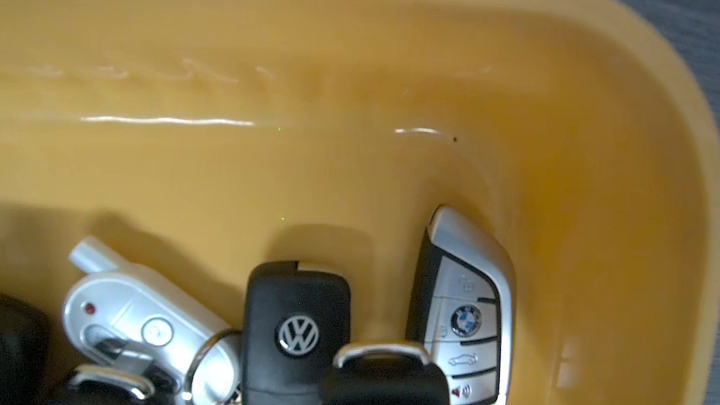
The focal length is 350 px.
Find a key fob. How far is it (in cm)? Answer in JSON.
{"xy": [465, 280], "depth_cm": 11.5}
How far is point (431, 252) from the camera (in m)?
0.114
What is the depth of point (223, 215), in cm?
11.3
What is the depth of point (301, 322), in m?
0.106
